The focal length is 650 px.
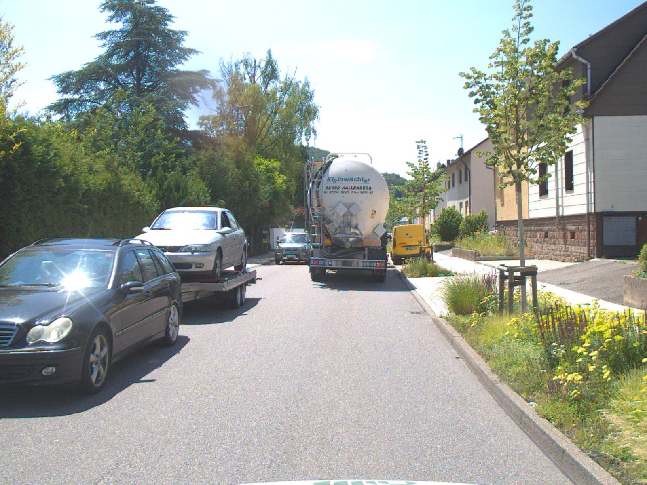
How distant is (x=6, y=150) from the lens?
12744mm

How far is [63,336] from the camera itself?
6145 mm

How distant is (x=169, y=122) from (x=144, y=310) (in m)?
32.4

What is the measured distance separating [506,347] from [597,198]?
16234 millimetres

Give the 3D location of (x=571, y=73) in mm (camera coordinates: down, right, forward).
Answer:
(-2222, 3430, 8971)

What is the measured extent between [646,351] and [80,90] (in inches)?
1671

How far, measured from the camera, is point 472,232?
38690 millimetres

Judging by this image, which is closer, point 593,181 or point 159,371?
point 159,371

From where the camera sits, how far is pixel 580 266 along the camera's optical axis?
21130 mm

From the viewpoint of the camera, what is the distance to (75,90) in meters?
44.9

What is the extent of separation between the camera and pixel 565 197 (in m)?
25.5

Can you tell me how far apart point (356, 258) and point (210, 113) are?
36.8 meters

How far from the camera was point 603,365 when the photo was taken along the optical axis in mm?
5892

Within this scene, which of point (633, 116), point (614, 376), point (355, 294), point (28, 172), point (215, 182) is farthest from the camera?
point (215, 182)

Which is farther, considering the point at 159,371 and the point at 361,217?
the point at 361,217

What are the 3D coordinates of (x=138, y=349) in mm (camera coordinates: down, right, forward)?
(1172, -2120, 7534)

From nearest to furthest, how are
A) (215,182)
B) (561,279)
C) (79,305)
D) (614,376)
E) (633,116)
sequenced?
(614,376), (79,305), (561,279), (633,116), (215,182)

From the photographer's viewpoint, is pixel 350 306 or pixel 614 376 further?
pixel 350 306

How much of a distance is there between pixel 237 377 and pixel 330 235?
41.7 ft

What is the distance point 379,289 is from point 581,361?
41.1 ft

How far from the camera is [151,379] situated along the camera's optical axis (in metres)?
6.85

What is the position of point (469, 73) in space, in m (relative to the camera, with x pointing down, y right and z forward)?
(-2.48, 2.24, 9.99)

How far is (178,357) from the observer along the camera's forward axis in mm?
8176
